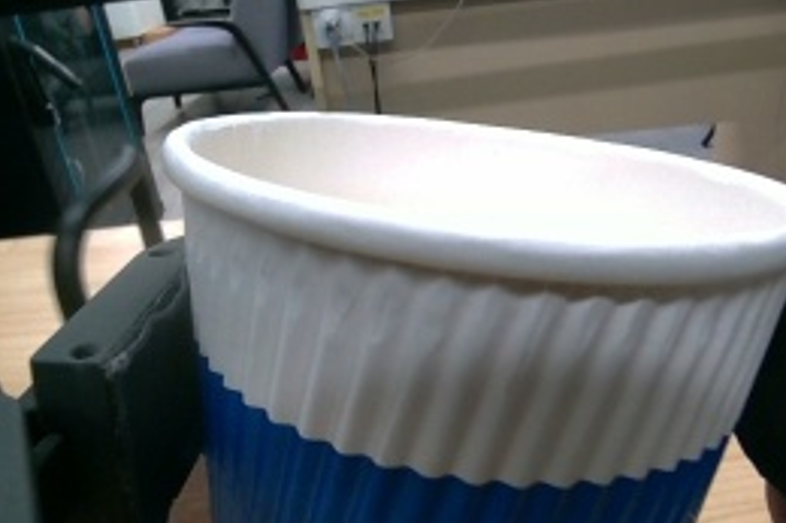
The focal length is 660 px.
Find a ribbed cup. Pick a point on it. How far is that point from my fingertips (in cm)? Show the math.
Where the fingertips would meet: pixel (458, 273), depth ≈ 11.2 cm
Ribbed cup: pixel (479, 373), depth ≈ 5.4 cm
Ahead = object depth − fingertip depth = 5.4 − 11.2 = -5.8 cm
Right of the fingertips ≈ -0.3 cm
Down from the fingertips ≈ 0.5 cm
Distance = √(ahead² + right² + down²) = √((-5.8)² + (-0.3)² + 0.5²) = 5.8 cm
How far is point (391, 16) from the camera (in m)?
1.437
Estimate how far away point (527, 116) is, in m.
1.544
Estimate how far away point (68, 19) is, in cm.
168.9
